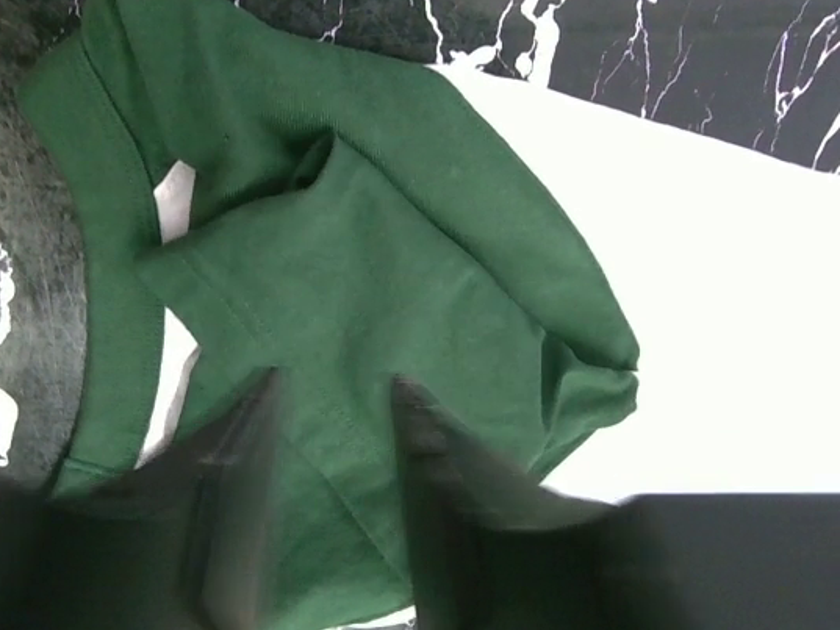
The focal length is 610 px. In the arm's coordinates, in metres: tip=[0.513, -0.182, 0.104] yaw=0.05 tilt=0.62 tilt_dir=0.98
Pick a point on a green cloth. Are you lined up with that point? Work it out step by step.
Green cloth: at (373, 239)
Spot straight below the gripper: (260, 296)
Offset right in the image: about 0.040 m
Offset up in the image: about 0.016 m
Image right, in the arm's axes = (cos(yaw), sin(yaw)) = (cos(0.05), sin(0.05)) = (0.999, 0.050)
Image up, in the arm's axes = (-sin(yaw), cos(yaw)) = (-0.050, 0.999)
Move = offset right * image right + offset up * image up = 0.040 * (0.999, 0.050) + 0.016 * (-0.050, 0.999) = (0.039, 0.018) m
New position = tip + move = (0.513, -0.182) + (0.039, 0.018) = (0.552, -0.164) m
Distance to move = sqrt(0.039^2 + 0.018^2) = 0.043 m
Lined up (within 0.02 m)? 0.043 >= 0.02, so no
